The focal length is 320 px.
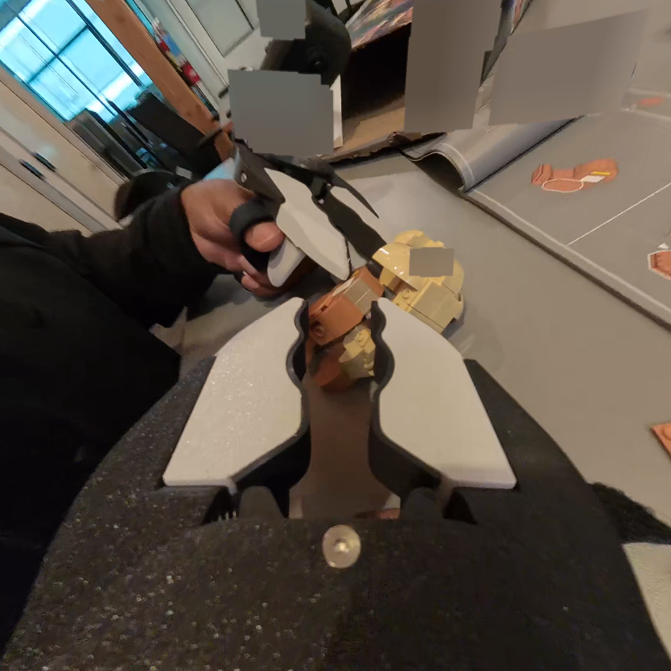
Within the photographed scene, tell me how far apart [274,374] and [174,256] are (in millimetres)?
257

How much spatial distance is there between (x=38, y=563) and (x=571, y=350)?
28.2 cm

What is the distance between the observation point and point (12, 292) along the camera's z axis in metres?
0.230

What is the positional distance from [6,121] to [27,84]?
1.633 meters

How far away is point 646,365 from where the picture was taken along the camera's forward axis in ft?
0.438

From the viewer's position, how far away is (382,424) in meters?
0.074

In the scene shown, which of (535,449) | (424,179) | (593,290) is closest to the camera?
(535,449)

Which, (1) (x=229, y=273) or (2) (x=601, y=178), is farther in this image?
(1) (x=229, y=273)

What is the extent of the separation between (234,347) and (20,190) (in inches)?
136.23

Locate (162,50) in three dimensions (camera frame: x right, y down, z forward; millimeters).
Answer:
(-1229, -2036, 2241)

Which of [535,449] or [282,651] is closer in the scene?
[282,651]

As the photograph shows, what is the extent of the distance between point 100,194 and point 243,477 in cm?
404.9

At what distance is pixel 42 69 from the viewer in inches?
142.42

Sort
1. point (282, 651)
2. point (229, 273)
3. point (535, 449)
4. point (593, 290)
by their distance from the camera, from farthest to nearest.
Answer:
1. point (229, 273)
2. point (593, 290)
3. point (535, 449)
4. point (282, 651)

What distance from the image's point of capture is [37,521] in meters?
0.174

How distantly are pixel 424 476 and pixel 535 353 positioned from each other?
12.5 centimetres

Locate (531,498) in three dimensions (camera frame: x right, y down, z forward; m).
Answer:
(0.037, 0.031, 0.061)

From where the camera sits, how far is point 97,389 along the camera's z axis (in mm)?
240

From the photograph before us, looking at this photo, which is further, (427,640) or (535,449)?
(535,449)

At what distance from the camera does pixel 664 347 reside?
13.4cm

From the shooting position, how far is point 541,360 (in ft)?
0.511

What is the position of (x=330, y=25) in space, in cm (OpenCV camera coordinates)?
(-0.3, -18.9, 18.9)

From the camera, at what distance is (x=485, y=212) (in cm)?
22.8
